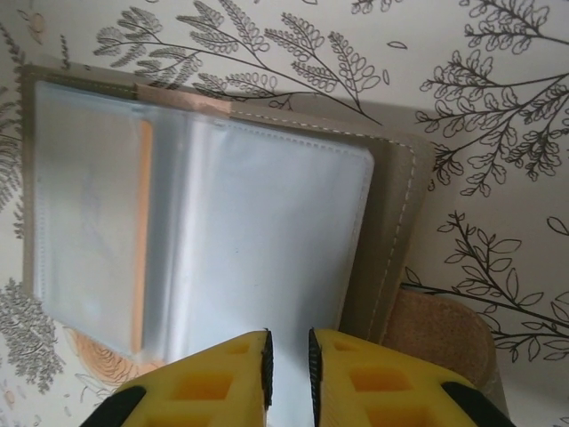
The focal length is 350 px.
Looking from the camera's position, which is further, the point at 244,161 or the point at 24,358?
the point at 24,358

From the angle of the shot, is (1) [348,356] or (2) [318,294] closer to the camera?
(1) [348,356]

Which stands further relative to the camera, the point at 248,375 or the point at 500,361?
the point at 500,361

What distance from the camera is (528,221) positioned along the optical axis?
0.082 m

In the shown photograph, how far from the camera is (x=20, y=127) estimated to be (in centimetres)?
15.7

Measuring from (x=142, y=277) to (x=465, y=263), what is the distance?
0.339 ft

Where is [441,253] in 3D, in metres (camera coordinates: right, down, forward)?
(0.041, 0.011, 0.092)

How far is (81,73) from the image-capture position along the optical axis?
0.445 feet

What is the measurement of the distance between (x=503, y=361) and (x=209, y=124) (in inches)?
4.09

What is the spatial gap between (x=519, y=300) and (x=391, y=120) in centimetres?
5.6

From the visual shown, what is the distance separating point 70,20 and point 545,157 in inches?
6.54

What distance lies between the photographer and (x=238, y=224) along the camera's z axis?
0.104 meters

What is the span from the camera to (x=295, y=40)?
0.099 metres

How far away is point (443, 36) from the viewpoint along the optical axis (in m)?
0.084

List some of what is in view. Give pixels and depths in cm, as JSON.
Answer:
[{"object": "yellow-orange credit card", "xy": [141, 233], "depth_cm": 11.9}]

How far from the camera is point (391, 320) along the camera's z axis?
95 mm

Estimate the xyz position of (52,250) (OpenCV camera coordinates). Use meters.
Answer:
(-0.096, 0.015, 0.141)

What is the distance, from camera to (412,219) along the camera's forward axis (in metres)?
0.089
